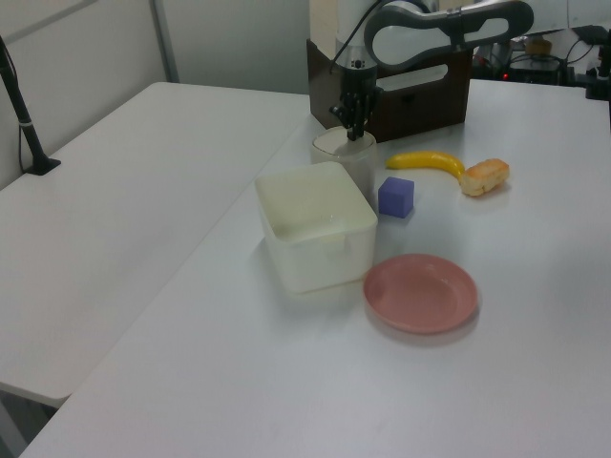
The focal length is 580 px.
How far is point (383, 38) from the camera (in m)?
0.936
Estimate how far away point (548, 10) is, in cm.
88.1
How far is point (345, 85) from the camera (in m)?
1.136
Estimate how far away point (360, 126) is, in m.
1.243
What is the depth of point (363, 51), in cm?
106.4
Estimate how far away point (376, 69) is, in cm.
112.1
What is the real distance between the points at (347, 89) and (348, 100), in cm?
2.6
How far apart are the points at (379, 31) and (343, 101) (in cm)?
23.7
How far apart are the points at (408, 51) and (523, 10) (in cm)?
17.9
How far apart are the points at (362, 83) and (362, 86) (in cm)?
0.6
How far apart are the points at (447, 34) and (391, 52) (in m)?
0.090
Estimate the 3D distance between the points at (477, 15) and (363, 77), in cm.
27.3
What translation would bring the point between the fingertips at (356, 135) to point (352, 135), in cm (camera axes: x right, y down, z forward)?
-1.0, 0.1, -2.1
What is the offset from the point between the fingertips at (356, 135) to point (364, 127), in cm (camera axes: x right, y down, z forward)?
1.5, -1.6, -1.7
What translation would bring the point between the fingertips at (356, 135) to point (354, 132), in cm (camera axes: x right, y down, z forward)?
-0.7, -0.3, -2.9
